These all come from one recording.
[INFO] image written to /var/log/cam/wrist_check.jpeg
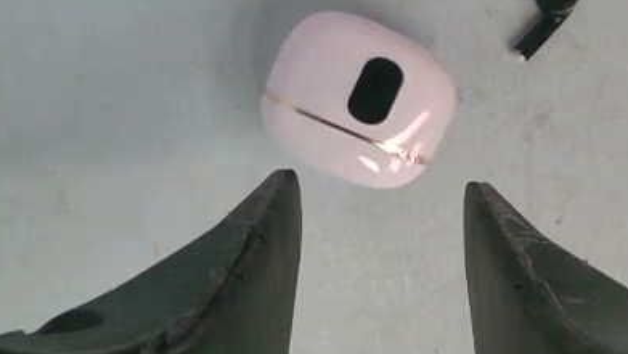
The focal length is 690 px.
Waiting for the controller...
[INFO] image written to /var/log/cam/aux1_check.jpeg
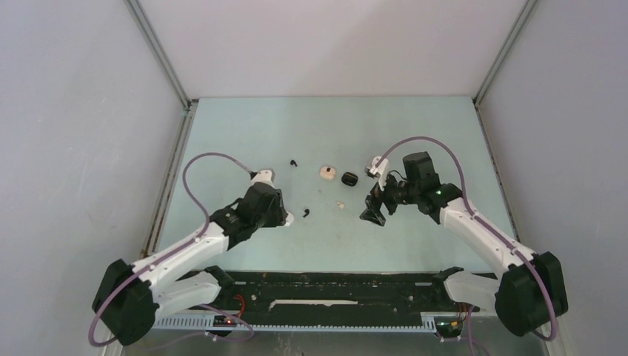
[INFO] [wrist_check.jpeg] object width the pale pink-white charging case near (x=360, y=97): 5.2 cm
